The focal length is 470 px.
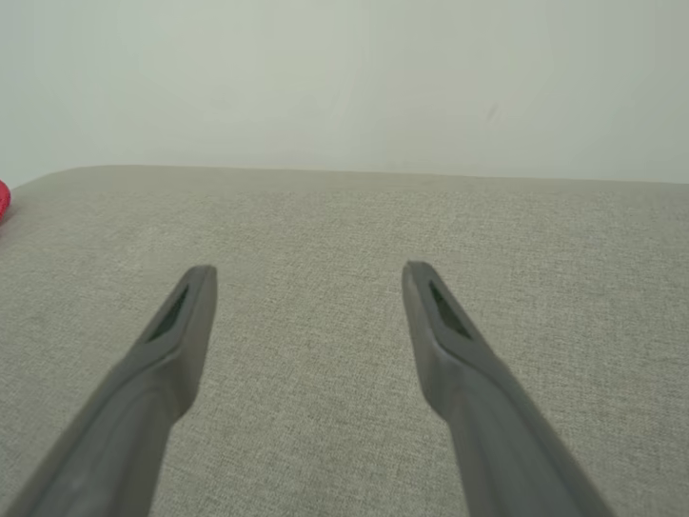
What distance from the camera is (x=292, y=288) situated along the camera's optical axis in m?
0.274

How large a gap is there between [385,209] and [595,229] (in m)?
0.135

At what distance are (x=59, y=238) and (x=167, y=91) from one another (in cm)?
37.3

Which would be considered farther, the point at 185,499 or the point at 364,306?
the point at 364,306

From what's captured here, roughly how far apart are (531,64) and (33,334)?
505 mm

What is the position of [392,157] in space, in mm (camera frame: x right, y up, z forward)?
(61, 130, 603)

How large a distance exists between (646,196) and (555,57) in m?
0.236

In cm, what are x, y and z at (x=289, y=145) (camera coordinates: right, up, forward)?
(-7.7, 15.9, 65.1)

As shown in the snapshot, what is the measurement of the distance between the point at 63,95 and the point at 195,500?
0.807 metres

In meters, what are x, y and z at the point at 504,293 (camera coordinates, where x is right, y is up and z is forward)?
(0.082, -0.018, 0.244)

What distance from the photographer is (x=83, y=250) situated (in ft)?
1.177

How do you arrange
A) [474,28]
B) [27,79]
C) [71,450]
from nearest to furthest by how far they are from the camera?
[71,450]
[474,28]
[27,79]

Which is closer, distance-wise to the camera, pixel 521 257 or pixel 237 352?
pixel 237 352

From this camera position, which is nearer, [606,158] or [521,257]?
[521,257]

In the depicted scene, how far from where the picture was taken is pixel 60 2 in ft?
2.191

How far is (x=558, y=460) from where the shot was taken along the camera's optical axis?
66 millimetres

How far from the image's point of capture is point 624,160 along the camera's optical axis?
1.656 feet

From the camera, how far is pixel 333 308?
0.831 feet

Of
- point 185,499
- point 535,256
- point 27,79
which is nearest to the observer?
point 185,499

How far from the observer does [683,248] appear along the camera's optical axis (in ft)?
0.826

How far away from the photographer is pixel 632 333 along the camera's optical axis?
0.682 ft

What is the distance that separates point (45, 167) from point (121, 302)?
764 millimetres

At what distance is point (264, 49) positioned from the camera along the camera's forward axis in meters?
0.592
